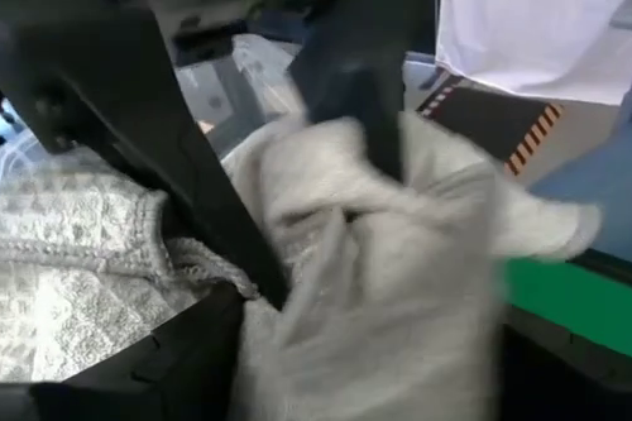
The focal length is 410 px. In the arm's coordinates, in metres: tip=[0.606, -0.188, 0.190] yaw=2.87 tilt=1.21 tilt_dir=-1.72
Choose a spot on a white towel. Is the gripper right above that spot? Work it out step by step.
White towel: pixel (276, 331)
Where the gripper would land: (343, 303)
Gap right in the image ≈ -0.011 m
Gap up in the image ≈ -0.020 m
Image right, in the arm's axes = (cos(yaw), sin(yaw)) = (cos(2.87), sin(2.87)) = (-0.963, 0.268)
Image up, in the arm's axes = (-sin(yaw), cos(yaw)) = (-0.268, -0.963)
Move = gap right · image right + gap up · image up = -0.011 · (-0.963, 0.268) + (-0.020) · (-0.268, -0.963) = (0.016, 0.016) m
New position = tip + move = (0.606, -0.188) + (0.016, 0.016) = (0.622, -0.172) m
Distance to move = √(0.016² + 0.016²) = 0.023 m
Lined up (within 0.02 m)? 0.023 ≥ 0.02, so no
